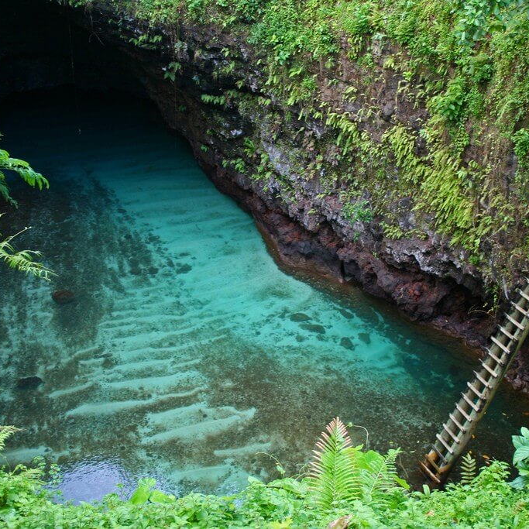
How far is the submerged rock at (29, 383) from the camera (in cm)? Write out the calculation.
Edges: (16, 383), (43, 381)
Physical size ~ 34.8 cm
Size in the image = sqrt((43 - 16)**2 + (383 - 381)**2) = 27 px
Focal length ~ 590 px
Distance from the camera = focal length * physical size / size in the image = 590 * 34.8 / 27 = 760.4 cm
